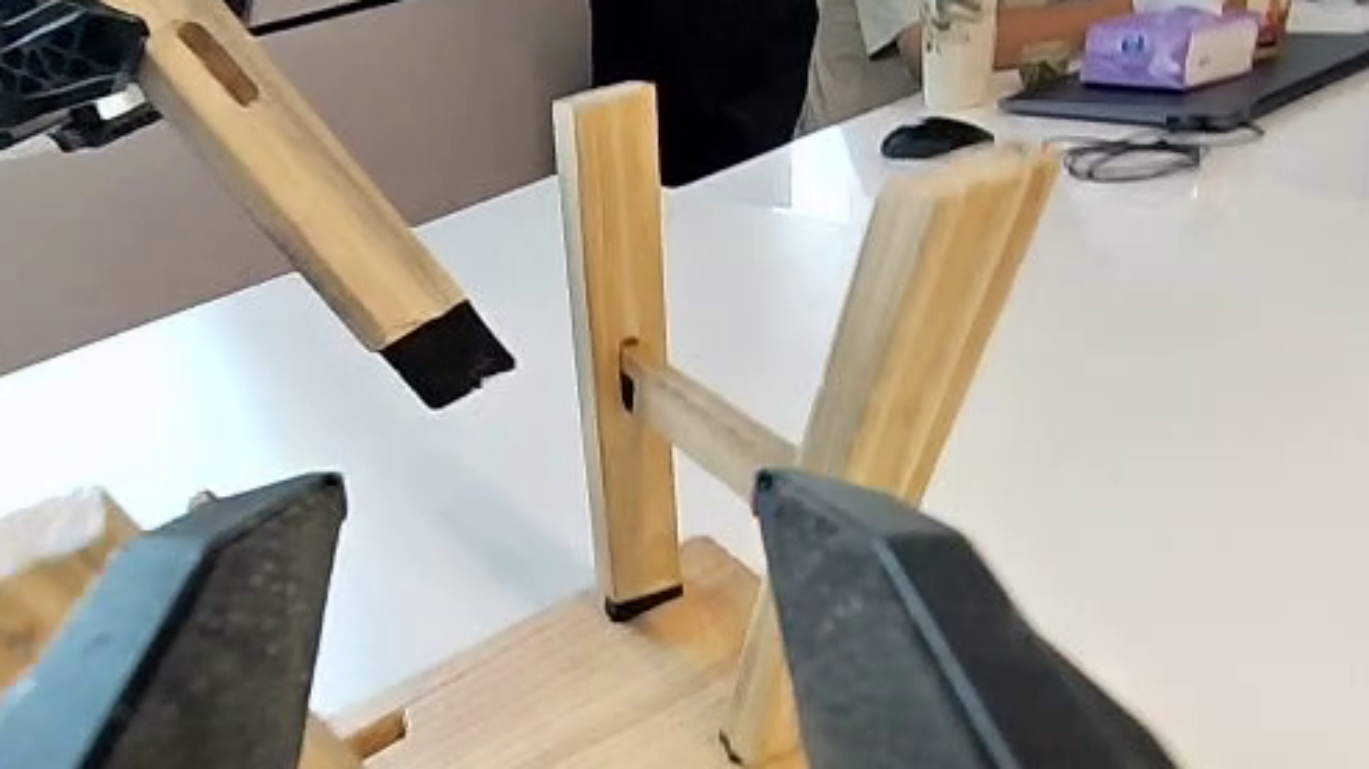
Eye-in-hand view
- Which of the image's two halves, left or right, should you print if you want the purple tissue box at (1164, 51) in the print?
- right
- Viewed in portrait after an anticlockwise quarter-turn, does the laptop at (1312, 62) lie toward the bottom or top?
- top
